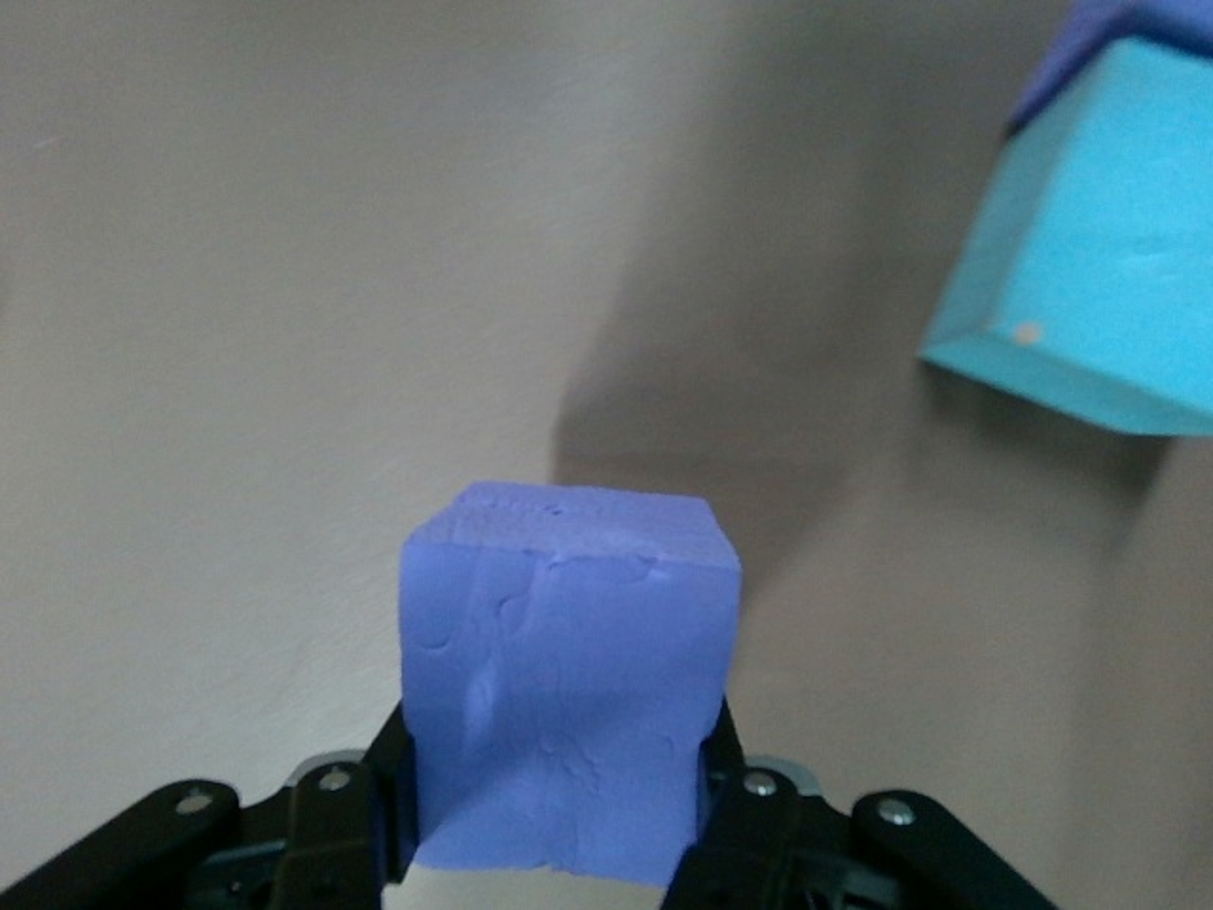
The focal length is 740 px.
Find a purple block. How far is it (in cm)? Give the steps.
Pixel: (571, 611)
Edge pixels: (405, 669), (723, 693)
Span in pixels = sqrt((723 - 405)**2 + (693 - 669)**2) = 319 px
Real span ~ 5.4 cm
Depth = focal length * real span / span in pixels = 740 * 5.4 / 319 = 12.5 cm
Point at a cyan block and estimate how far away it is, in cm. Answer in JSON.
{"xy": [1075, 308], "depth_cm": 14.5}
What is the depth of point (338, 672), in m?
0.227
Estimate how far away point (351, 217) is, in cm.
21.0
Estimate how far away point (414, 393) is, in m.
0.215
